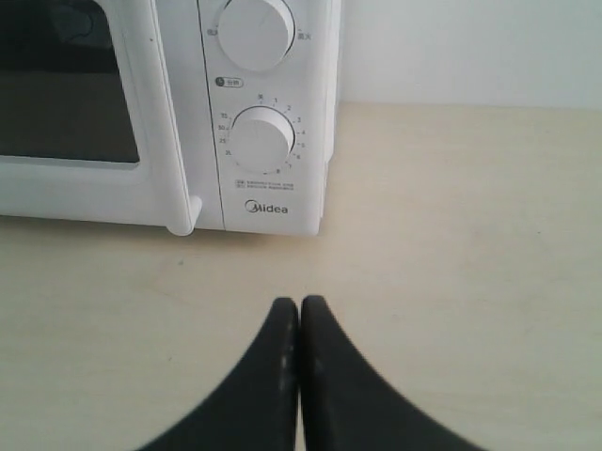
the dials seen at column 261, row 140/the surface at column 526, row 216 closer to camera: dials seen at column 261, row 140
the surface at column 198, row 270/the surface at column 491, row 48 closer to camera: surface at column 198, row 270
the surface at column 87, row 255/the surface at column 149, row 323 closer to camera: surface at column 149, row 323
